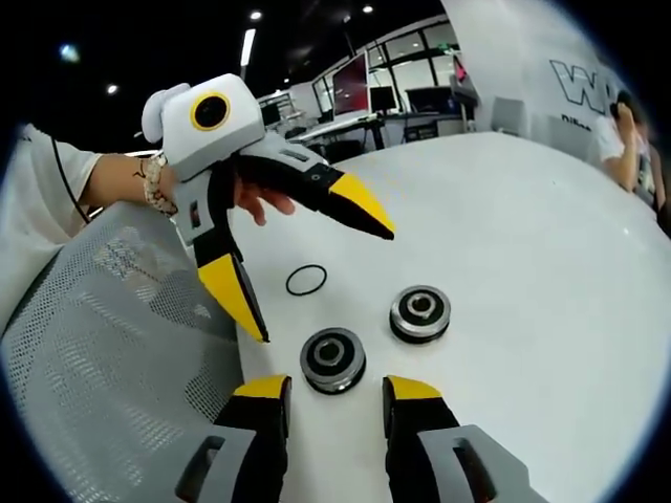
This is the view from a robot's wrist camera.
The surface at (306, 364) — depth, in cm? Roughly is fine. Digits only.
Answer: 13
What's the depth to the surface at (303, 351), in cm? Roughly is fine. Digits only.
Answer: 14
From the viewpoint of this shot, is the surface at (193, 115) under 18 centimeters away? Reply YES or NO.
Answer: YES
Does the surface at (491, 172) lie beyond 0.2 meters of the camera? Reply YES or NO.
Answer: YES
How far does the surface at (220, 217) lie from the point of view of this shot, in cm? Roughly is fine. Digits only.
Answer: 13
